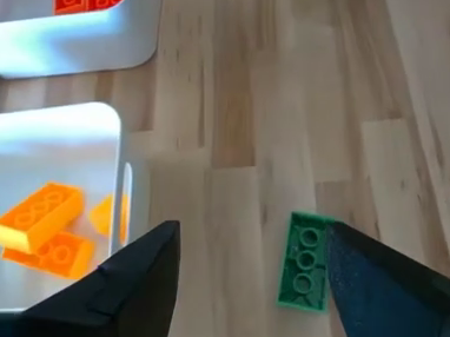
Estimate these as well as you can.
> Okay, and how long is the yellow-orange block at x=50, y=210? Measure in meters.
0.069 m.
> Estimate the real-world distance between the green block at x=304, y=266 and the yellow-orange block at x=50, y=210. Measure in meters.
0.192 m.
